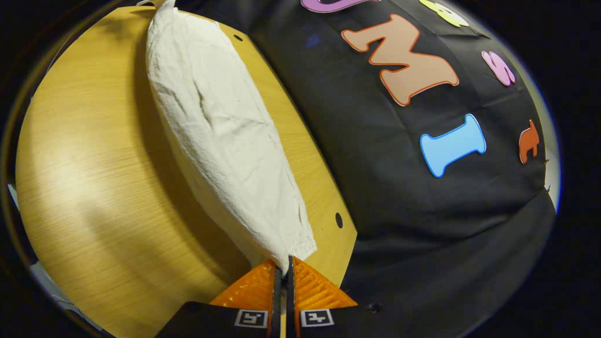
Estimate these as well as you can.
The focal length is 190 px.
Prompt: Which one's further back, the surface at (181, 246) or the surface at (323, 193)?
Response: The surface at (323, 193)

Prompt: Can you tell how far the surface at (292, 188) is from the camera? No need to be exact.
Response: 39 cm

Prompt: So how far away from us is the surface at (420, 260) in this picture? No need to be exact.
Response: 60 cm

Prompt: Let me know the depth of the surface at (301, 188). No need to be exact.
Response: 44 cm

Prompt: Estimate how far from the lens the surface at (411, 214) is. No need to be exact.
Response: 59 cm

